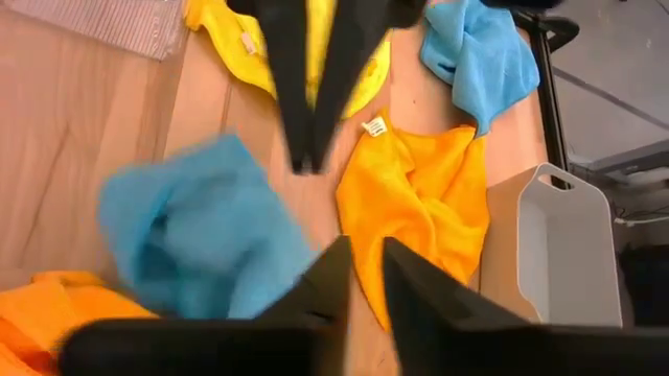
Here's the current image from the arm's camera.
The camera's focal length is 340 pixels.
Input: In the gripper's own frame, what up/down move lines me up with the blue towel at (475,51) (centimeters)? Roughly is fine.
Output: Go 7 cm up.
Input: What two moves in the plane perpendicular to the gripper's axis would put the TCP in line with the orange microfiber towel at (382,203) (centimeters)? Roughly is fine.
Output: You'd move 3 cm right and 7 cm down.
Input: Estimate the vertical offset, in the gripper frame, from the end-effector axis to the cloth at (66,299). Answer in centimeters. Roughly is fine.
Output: It's 7 cm down in the gripper's frame.
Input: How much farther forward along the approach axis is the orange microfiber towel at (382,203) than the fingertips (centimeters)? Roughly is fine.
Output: 22 cm in the pointing direction.
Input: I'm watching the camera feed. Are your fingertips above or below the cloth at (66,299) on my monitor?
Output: In the picture, the fingertips are above the cloth at (66,299).
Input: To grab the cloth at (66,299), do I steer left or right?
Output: That's left.
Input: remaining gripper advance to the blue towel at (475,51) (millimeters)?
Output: 385 mm.
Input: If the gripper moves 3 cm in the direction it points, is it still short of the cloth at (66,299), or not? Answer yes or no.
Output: Yes.
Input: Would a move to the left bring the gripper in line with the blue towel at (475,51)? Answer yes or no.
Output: No.
